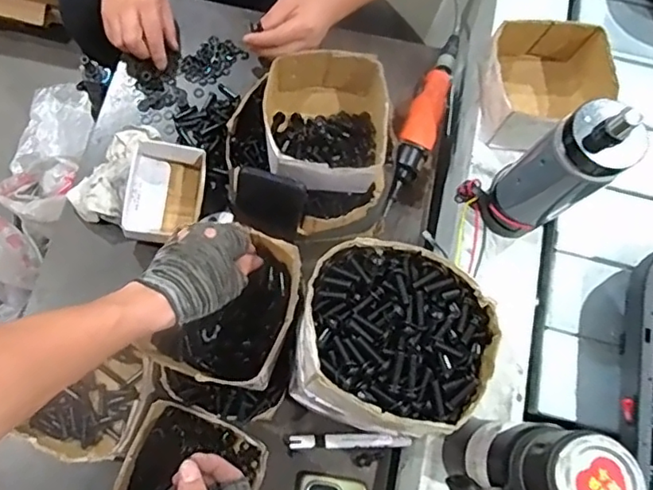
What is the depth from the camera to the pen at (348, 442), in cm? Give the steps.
Edges: (284, 442), (412, 439)
Real span across the line of sight ≈ 15.1 cm
Span in pixels = √((412 − 284)² + (442 − 439)²) = 128 px
Focal length ≈ 560 px
Depth = focal length × real span ÷ span in pixels = 560 × 15.1 ÷ 128 = 66.1 cm
